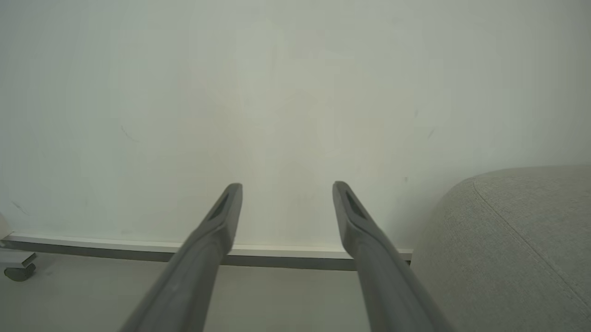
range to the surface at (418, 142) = 375 mm
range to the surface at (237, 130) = 405 mm
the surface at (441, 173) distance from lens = 394 mm
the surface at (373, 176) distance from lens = 414 mm
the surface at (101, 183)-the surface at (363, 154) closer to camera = the surface at (363, 154)
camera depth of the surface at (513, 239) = 196 mm
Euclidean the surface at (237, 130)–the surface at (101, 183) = 363 mm
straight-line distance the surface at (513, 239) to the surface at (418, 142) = 215 mm
